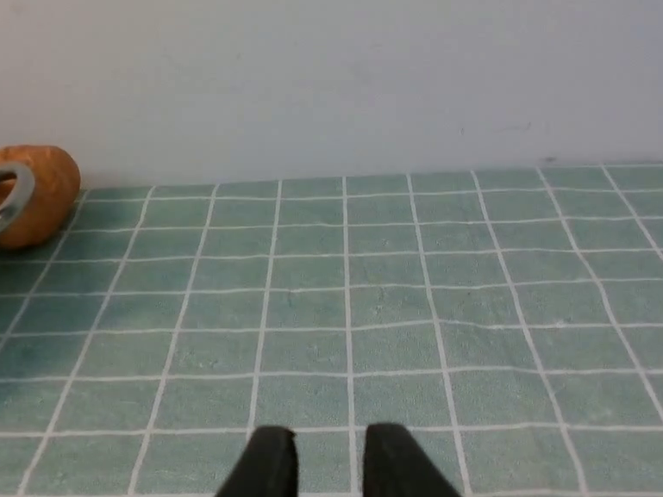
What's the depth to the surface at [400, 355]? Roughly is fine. ~40 centimetres
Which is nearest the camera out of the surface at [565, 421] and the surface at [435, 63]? The surface at [565, 421]
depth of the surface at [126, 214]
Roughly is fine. ~54 centimetres
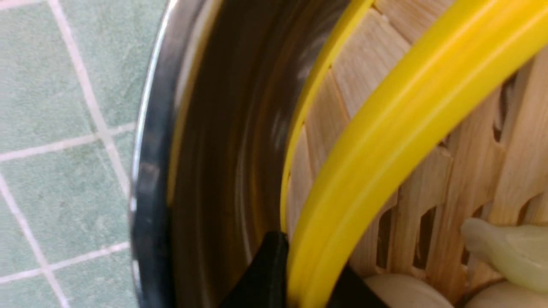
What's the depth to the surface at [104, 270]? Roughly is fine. ~16 centimetres
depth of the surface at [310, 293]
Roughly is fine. ~8 centimetres
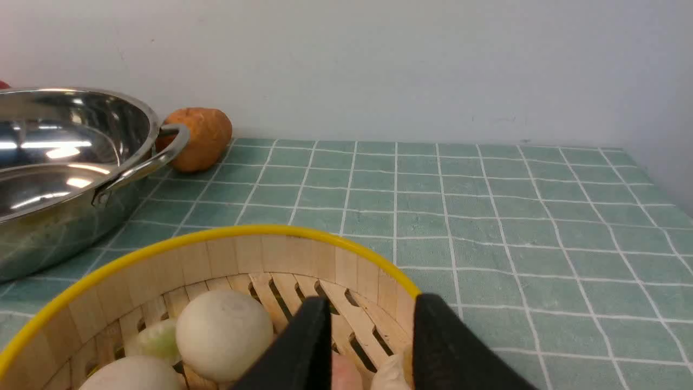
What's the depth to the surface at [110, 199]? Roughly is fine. ~37 centimetres
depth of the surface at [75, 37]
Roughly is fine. ~53 centimetres
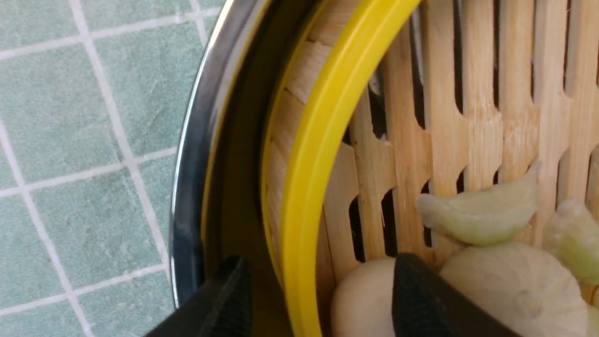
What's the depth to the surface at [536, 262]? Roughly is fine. ~14 centimetres
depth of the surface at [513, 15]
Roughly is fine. ~14 centimetres
